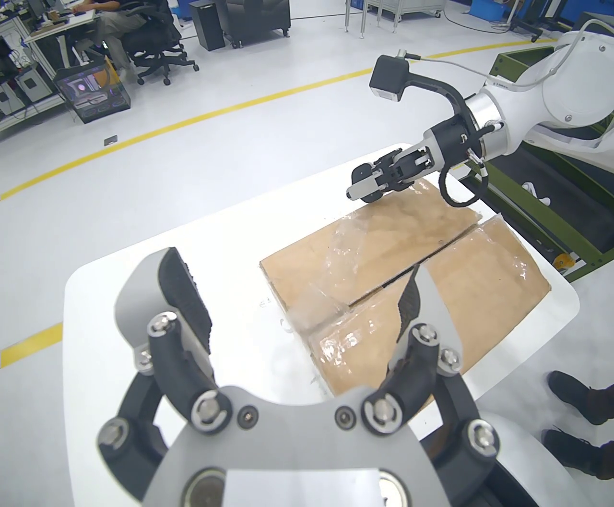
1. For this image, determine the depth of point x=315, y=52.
about 255.7cm
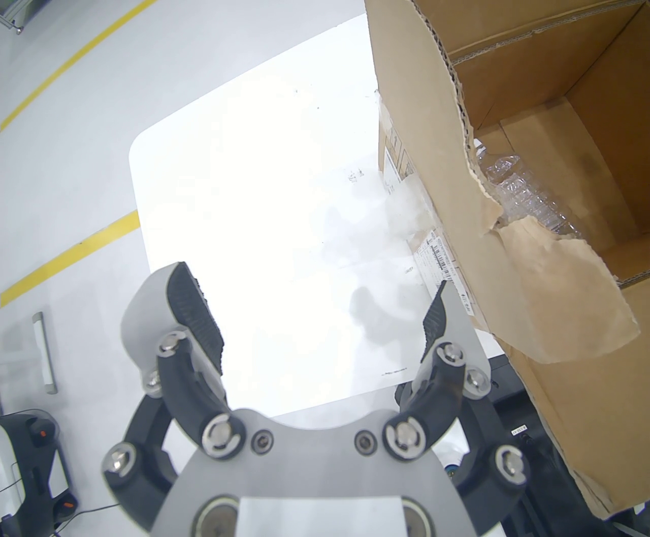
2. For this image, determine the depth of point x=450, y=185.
about 12.4cm
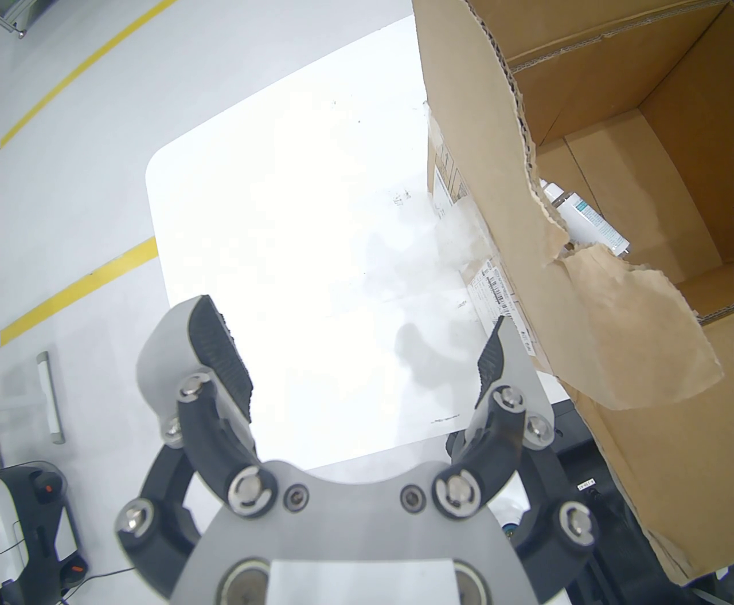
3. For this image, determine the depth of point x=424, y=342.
about 35.7cm
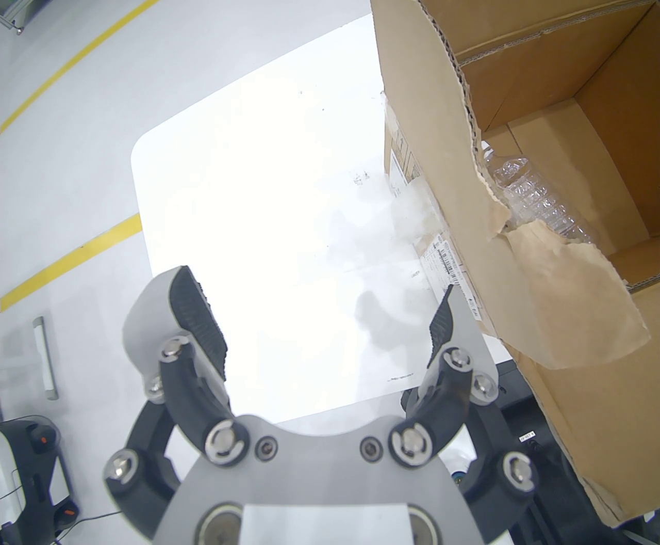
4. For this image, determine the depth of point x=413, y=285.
about 35.0cm
